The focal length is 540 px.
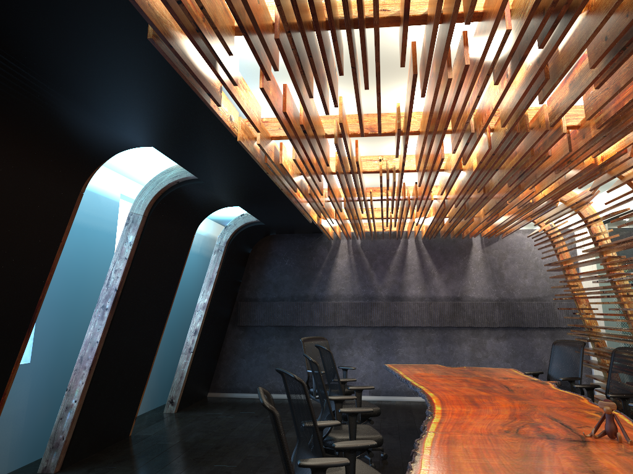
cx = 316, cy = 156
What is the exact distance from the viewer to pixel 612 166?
16.8 ft

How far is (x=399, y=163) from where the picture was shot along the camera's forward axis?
5648 millimetres

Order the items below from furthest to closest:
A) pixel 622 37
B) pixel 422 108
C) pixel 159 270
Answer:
pixel 159 270, pixel 422 108, pixel 622 37

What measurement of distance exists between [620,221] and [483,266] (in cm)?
252

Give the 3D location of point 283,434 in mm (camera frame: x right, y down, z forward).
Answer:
(-153, 1294, 2510)

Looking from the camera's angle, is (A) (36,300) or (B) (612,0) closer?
(B) (612,0)

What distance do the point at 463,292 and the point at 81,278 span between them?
6717mm

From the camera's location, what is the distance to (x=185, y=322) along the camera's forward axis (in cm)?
1057

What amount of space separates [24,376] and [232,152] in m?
3.47

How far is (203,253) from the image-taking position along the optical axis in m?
11.8

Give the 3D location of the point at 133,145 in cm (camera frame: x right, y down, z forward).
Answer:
(-163, -9, 483)

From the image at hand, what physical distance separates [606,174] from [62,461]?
6.40 metres

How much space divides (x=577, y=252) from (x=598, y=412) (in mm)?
6272

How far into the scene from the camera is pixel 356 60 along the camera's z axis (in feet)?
10.4

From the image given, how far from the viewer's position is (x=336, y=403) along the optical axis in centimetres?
520

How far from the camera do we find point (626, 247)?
6.07m

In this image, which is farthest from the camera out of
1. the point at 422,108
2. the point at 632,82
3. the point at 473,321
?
the point at 473,321

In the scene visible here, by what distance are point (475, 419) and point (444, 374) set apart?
9.37 feet

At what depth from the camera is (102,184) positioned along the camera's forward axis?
25.0ft

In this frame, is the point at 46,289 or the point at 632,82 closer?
the point at 632,82

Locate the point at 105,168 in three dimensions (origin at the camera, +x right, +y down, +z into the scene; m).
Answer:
(-3.00, 0.18, 7.69)

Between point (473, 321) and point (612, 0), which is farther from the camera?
point (473, 321)

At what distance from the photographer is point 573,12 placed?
2443 millimetres
